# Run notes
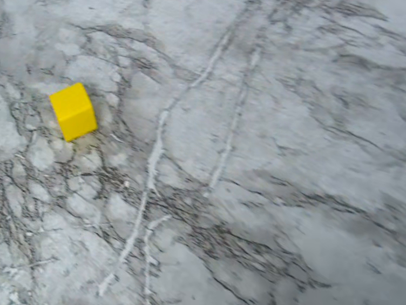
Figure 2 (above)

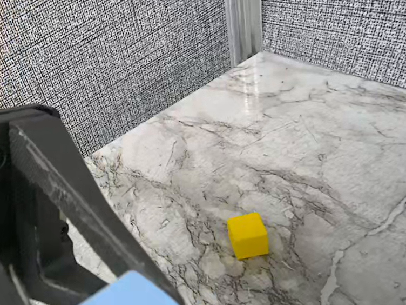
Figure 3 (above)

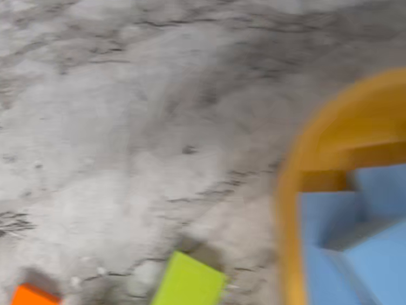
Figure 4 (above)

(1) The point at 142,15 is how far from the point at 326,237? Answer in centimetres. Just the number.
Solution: 16.7
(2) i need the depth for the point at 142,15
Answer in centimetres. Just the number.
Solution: 25.7
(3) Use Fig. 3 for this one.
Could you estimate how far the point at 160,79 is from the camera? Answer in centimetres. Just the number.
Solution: 74.1
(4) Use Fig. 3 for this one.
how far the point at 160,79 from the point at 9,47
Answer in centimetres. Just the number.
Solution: 30.2
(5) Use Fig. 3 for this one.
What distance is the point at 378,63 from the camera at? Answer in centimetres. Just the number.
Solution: 63.8
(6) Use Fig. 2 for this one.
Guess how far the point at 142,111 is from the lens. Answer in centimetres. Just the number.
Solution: 33.5
